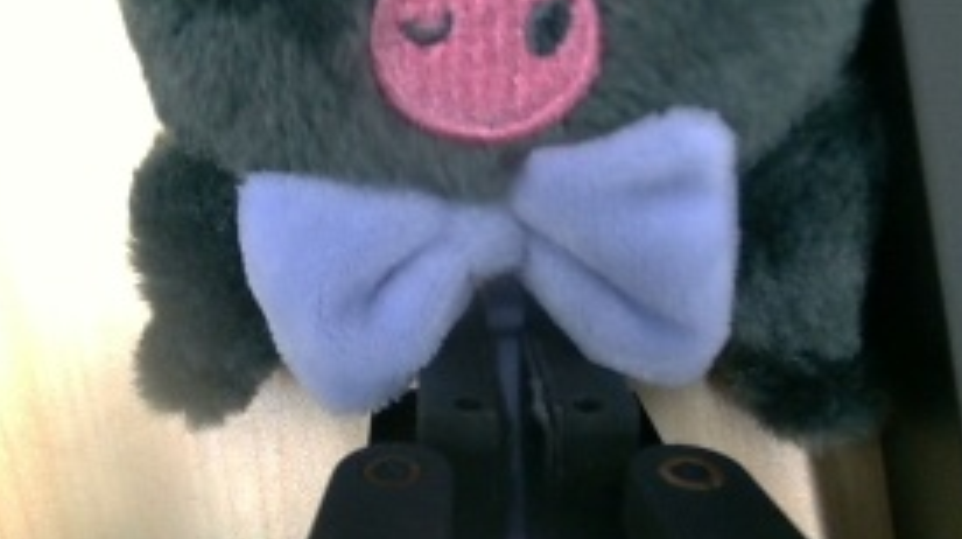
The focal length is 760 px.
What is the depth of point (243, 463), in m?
0.12
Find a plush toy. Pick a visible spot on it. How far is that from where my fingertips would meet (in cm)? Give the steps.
Where the fingertips would meet: pixel (492, 348), depth ≈ 11.2 cm
Plush toy: pixel (498, 82), depth ≈ 8.0 cm
Forward = object depth − fingertip depth = 8.0 − 11.2 = -3.2 cm
Right of the fingertips ≈ -0.2 cm
Down from the fingertips ≈ -3.0 cm
Total distance = √(forward² + right² + down²) = √((-3.2)² + (-0.2)² + (-3.0)²) = 4.4 cm
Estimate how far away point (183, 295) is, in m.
0.09
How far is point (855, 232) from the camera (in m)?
0.09
